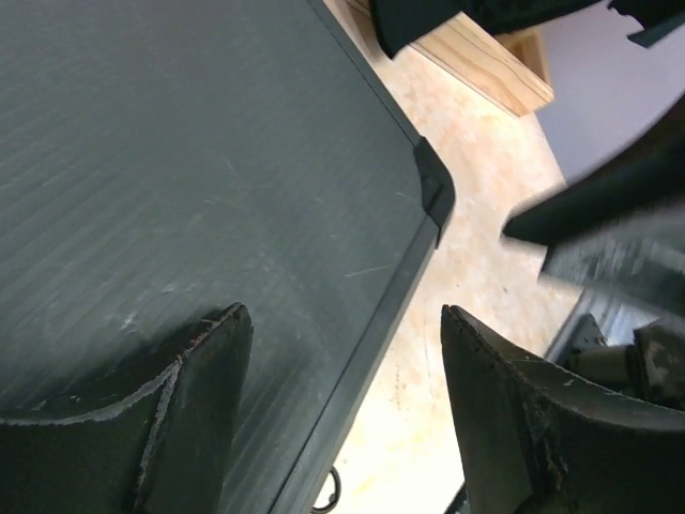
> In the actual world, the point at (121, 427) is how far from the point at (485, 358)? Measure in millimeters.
Estimated: 73 mm.
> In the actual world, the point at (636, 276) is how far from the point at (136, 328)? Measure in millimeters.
Estimated: 173 mm.
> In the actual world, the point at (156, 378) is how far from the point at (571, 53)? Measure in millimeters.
Estimated: 771 mm.
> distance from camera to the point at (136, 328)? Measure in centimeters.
Estimated at 13.1 cm.
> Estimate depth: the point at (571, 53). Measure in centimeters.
Maybe 67.8 cm.
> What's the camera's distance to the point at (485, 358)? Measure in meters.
It's about 0.102 m away.
